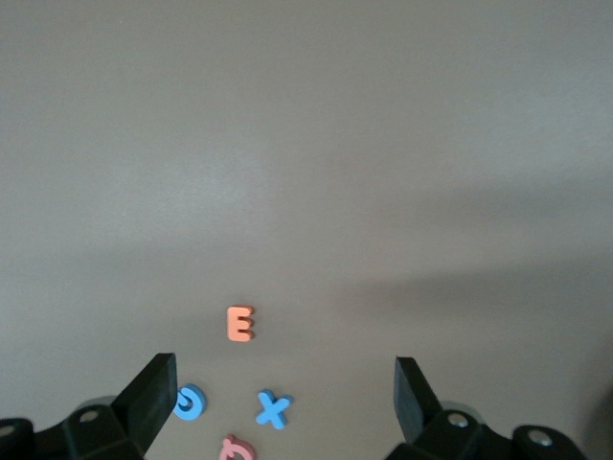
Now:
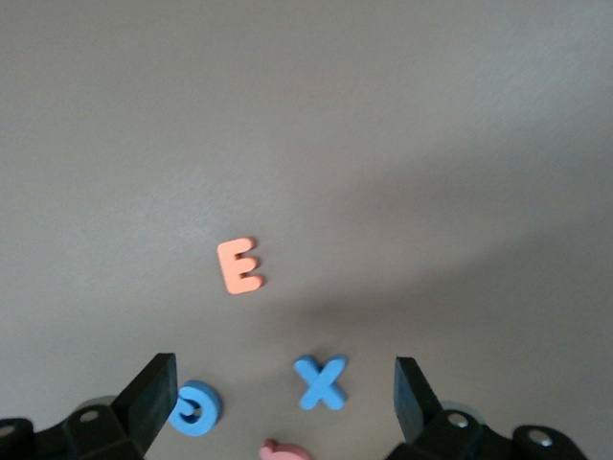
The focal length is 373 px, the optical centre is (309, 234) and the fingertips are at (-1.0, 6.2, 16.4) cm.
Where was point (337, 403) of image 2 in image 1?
[279, 425]
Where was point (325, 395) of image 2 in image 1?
[273, 418]
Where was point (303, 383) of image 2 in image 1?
[261, 407]
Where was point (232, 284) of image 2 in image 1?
[231, 334]
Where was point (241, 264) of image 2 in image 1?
[241, 324]
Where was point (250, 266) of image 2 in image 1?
[247, 326]
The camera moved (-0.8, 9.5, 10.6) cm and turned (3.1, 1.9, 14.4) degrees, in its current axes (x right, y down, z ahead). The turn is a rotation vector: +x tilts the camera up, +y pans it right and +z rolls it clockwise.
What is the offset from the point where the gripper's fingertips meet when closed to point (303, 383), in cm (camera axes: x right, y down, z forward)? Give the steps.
Same point in image 1: (261, 407)
Lens distortion: small
Without the rotation = (261, 407) rotated by (-3.1, -1.9, -14.4) degrees = (296, 441)
Shift in y = 441 - 383 = 58 px
Pixels from centre = 441 - 234 = 207 px
Depth = (focal length * move down - pixels from centre * move ahead) / shift = (373 * 9.5 - 207 * 10.6) / 58 = (3543.5 - 2194.2) / 58 = 1349.3 / 58 = 23.3 cm
Right of the camera = (x - centre x) * depth / focal length = (303 - 309) * 23.3 / 373 = -0.4 cm
Down from the camera = (y - centre y) * depth / focal length = (383 - 234) * 23.3 / 373 = 9.3 cm
Offset = (right, down, depth) - fingertips = (-0.4, 9.3, 23.3) - (-1.0, 6.2, 16.4) = (0.6, 3.1, 6.9) cm
Between the fingers? no
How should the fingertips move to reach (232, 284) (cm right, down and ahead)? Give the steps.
Same point in image 1: (231, 334)
Lens distortion: small
Without the rotation = (231, 334) rotated by (-3.1, -1.9, -14.4) degrees = (247, 375)
Shift in y = 375 - 284 = 91 px
Pixels from centre = 375 - 234 = 141 px
Depth = (focal length * move down - pixels from centre * move ahead) / shift = (373 * 9.5 - 141 * 10.6) / 91 = (3543.5 - 1494.6) / 91 = 2048.9 / 91 = 22.5 cm
Right of the camera = (x - centre x) * depth / focal length = (232 - 309) * 22.5 / 373 = -4.6 cm
Down from the camera = (y - centre y) * depth / focal length = (284 - 234) * 22.5 / 373 = 3.0 cm
Offset = (right, down, depth) - fingertips = (-4.6, 3.0, 22.5) - (-1.0, 6.2, 16.4) = (-3.6, -3.2, 6.1) cm
Between the fingers? no
